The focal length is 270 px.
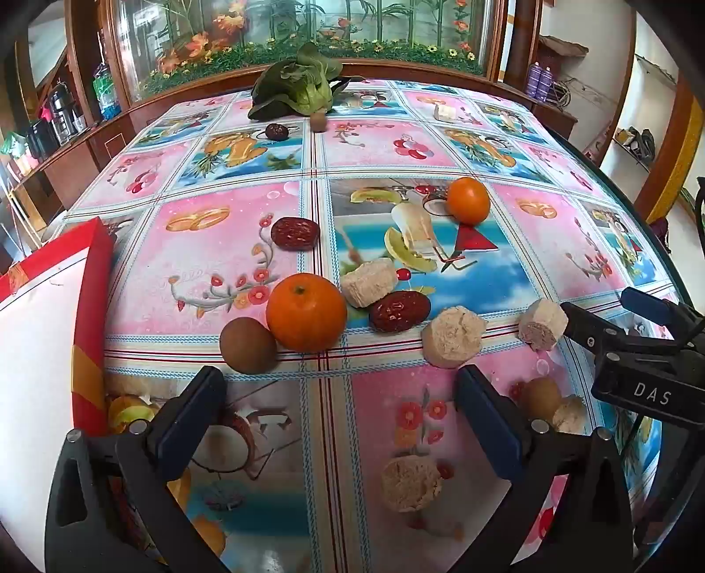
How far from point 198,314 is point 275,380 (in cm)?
5.8

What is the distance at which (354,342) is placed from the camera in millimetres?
123

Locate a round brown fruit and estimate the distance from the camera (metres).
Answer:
[248, 345], 0.100 metres

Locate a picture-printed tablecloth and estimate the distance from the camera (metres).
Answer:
(229, 246), 0.159 metres

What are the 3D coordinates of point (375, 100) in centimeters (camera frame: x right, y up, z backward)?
(5.6, 29.7, -34.9)

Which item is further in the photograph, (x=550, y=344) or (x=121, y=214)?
(x=121, y=214)

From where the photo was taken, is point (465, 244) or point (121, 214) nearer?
point (465, 244)

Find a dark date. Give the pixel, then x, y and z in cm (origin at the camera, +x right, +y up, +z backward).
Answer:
(277, 132), at (-6.5, 16.5, -24.5)

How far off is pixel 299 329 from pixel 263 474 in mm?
62

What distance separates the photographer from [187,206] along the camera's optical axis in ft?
0.61

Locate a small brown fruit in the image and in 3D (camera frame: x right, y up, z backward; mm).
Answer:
[317,120], at (-23, 178, -247)

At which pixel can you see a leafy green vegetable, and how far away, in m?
(295, 88), 0.263 m

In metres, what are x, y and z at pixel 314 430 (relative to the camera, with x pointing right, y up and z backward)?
(-0.010, -0.057, -0.099)

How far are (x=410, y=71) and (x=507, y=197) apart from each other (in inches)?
44.78

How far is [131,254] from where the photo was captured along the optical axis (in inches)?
6.24

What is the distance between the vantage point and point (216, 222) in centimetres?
17.3

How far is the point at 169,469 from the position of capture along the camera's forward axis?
0.06 meters

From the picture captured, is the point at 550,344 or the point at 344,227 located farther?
the point at 344,227

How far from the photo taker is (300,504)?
0.263 feet

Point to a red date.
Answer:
(398, 310)

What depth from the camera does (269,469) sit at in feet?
0.29

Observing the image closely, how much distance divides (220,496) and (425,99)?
53.1 centimetres

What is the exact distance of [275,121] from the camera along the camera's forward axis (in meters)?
0.29
